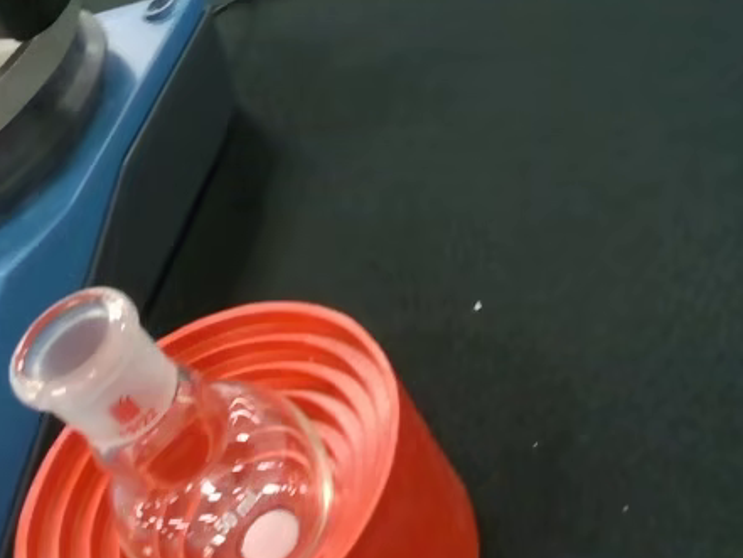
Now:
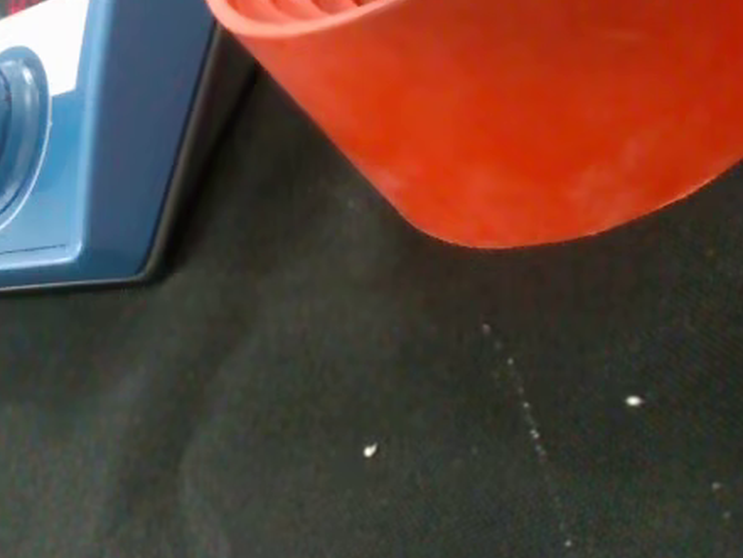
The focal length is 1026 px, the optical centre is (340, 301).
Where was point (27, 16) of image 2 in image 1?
out of view
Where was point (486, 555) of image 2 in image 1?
out of view
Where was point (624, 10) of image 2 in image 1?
out of view
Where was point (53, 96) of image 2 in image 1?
out of view
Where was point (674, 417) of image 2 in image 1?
out of view
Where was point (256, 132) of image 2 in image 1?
out of view
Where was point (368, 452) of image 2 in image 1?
out of view
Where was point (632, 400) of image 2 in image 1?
out of view
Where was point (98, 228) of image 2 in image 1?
out of view
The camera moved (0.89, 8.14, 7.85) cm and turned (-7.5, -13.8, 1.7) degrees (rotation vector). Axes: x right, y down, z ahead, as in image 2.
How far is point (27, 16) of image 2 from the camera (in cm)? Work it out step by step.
Match in image 1: out of view, so can't triangulate
Depth by eye: about 22.4 cm
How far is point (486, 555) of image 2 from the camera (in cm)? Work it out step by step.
Match in image 1: out of view, so can't triangulate
Depth by eye: about 13.5 cm
